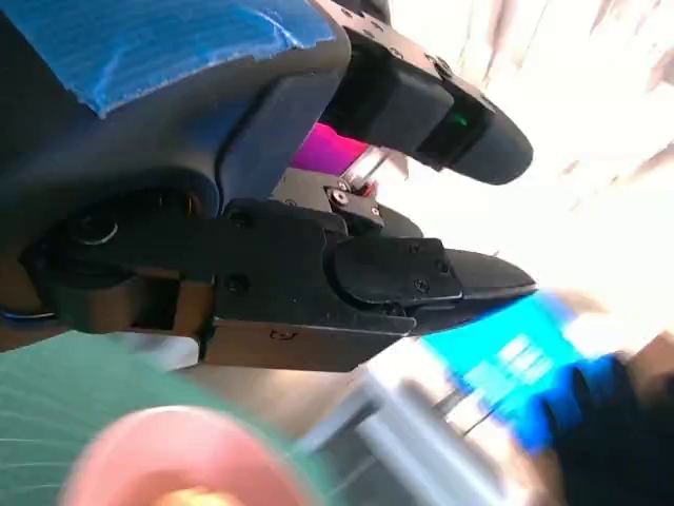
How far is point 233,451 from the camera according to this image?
313 millimetres

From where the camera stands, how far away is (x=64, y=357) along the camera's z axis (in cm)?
36.9

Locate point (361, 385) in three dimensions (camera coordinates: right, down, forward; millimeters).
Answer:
(67, 334, 1065)

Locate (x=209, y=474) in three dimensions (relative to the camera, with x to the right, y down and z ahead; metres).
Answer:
(-0.093, 0.161, 0.301)

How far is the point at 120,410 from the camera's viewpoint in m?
0.373

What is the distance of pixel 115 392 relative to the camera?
1.261 feet

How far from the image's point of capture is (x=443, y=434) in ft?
3.337

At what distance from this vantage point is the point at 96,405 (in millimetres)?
356

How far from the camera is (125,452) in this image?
0.246 meters

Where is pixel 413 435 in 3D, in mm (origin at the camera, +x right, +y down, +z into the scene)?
(187, 434, 990)

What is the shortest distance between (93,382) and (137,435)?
0.154 m

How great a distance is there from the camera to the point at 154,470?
0.270 m

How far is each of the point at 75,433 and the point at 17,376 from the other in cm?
6.3

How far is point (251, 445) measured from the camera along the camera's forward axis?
319 mm
